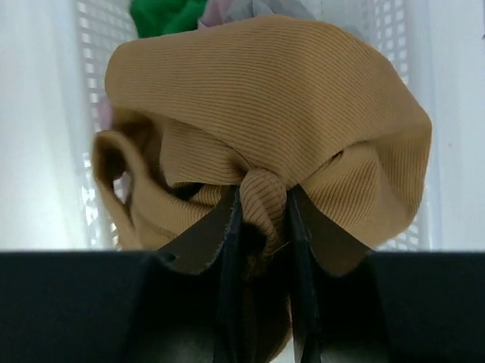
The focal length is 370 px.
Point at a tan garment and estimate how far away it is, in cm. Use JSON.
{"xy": [270, 104], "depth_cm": 13.8}
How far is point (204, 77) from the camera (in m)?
0.148
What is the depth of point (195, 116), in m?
0.142
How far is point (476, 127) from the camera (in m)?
0.416
